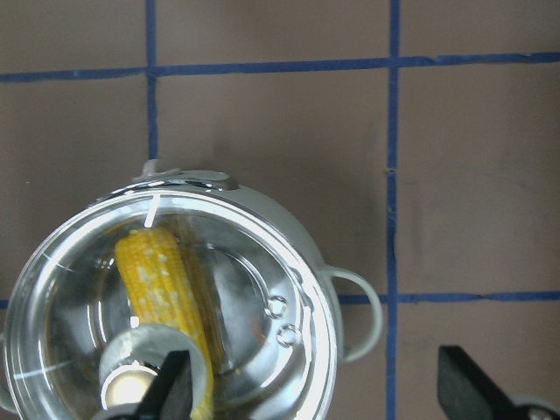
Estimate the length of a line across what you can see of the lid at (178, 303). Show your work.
Actual span: about 23.0 cm
Endpoints: (10, 303), (327, 303)
Span in pixels = 327 - 10 = 317 px
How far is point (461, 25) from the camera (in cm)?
39.3
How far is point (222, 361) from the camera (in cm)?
38.2
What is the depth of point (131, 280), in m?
0.339
